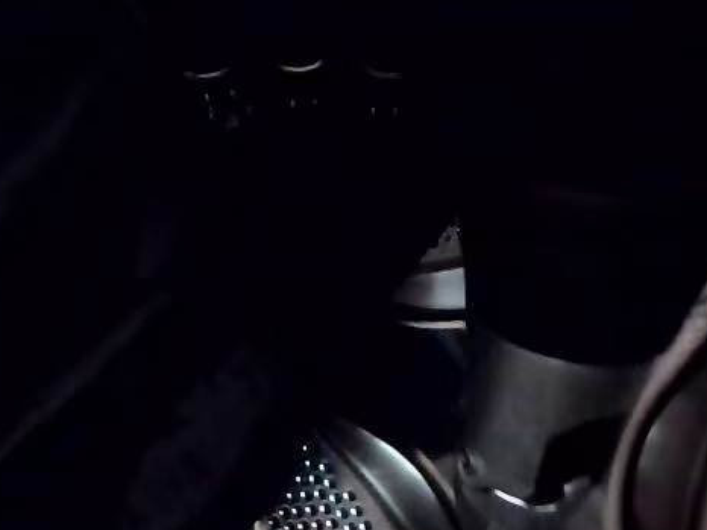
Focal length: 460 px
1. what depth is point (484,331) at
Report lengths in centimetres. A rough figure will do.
About 8 cm.
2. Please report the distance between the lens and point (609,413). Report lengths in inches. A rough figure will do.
About 3 in.
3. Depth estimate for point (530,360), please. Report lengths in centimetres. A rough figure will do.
About 8 cm.
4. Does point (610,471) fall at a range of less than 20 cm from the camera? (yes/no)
No.
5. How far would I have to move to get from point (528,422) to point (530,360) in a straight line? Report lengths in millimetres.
About 18 mm.
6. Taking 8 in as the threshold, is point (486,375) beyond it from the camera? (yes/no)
No.
